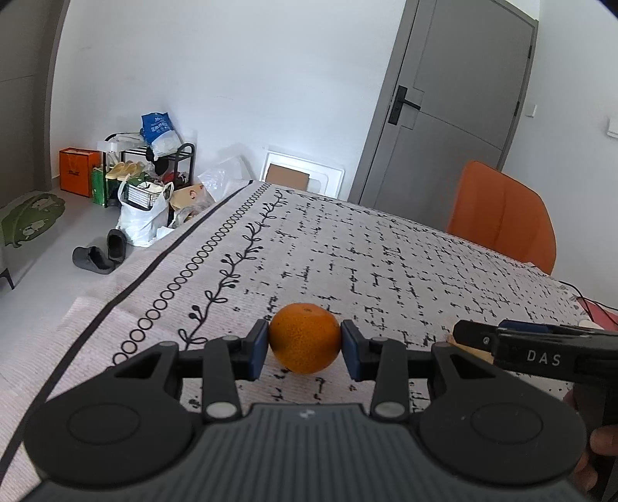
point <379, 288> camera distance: 0.9 ft.
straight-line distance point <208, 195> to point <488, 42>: 6.4 ft.
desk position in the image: <386, 254>
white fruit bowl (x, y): White fruit bowl not found.
